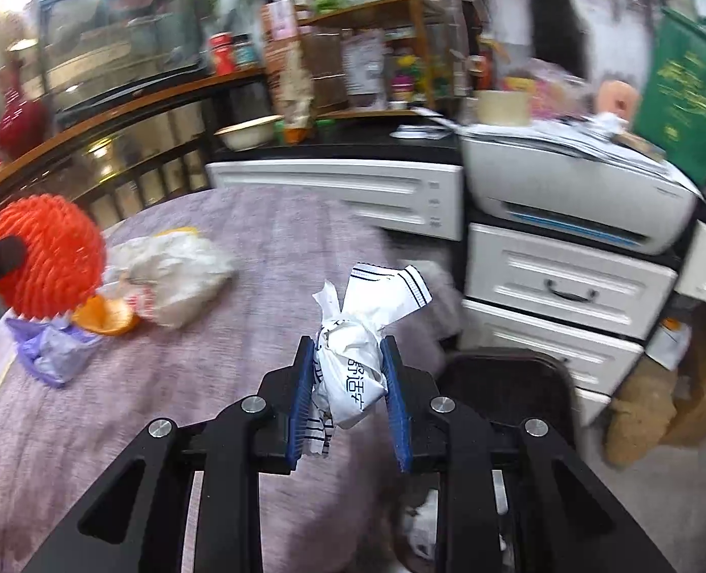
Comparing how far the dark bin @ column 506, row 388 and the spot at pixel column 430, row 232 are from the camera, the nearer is the dark bin @ column 506, row 388.
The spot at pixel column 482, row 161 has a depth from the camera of 44.4 centimeters.
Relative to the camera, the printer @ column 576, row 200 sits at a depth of 37.7 centimeters.
